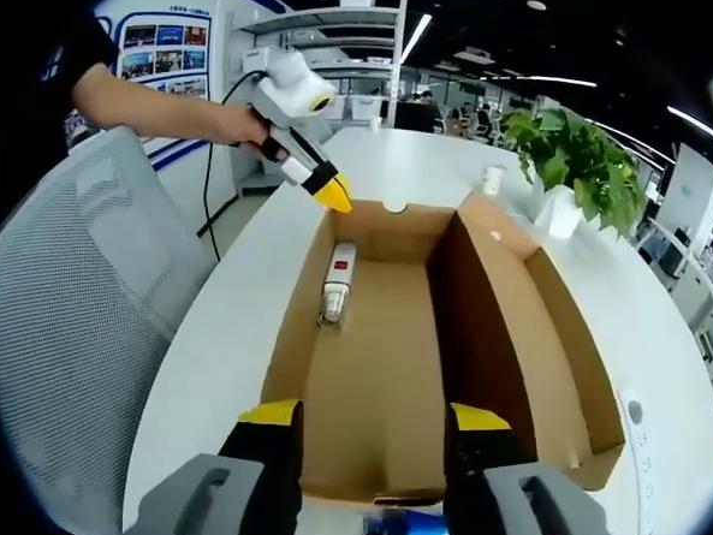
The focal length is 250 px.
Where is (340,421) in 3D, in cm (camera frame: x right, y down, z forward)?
(-1.5, 12.7, 18.3)

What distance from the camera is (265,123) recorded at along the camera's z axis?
0.237m

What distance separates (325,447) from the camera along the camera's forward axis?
0.164 m

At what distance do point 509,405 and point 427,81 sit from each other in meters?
6.360

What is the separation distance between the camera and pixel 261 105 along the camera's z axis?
0.215 m

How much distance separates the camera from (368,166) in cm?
70.1

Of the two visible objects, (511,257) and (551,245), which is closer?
(511,257)

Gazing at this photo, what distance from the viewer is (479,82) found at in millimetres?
4227

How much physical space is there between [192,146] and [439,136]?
1.738 metres

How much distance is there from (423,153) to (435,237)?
735 millimetres

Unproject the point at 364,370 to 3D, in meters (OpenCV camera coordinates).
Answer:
(0.007, 0.095, 0.222)

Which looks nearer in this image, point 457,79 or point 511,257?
point 511,257

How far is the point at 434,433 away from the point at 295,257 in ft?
0.926

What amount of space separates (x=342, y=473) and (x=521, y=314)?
0.204 m

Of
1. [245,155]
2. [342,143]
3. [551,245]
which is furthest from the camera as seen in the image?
[245,155]

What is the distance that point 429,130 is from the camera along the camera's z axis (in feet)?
8.217

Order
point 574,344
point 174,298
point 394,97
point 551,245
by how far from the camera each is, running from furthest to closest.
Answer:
point 394,97 → point 551,245 → point 174,298 → point 574,344

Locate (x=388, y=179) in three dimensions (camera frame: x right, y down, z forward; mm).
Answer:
(79, -223, 614)

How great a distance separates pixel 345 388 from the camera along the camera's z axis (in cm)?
20.7

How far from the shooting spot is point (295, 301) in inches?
7.20

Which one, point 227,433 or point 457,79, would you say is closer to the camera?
point 227,433

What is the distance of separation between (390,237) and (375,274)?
5.1cm

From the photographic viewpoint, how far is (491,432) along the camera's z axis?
69 mm
